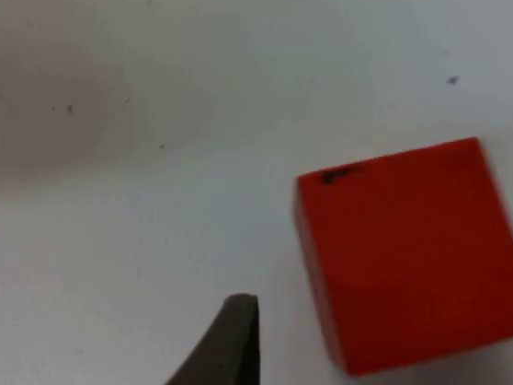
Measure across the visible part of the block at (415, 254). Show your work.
Physical span: about 4.8 cm
Edge pixels: (390, 155), (441, 357)
Apparent span = sqrt((441 - 390)^2 + (357 - 155)^2) = 208 px
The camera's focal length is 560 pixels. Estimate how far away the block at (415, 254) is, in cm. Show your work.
Depth = focal length * physical span / apparent span = 560 * 4.8 / 208 = 12.9 cm
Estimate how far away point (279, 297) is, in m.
0.177
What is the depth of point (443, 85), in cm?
19.5
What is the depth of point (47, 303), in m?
0.175
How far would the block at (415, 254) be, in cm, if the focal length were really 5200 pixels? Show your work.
Depth = focal length * physical span / apparent span = 5200 * 4.8 / 208 = 120.0 cm
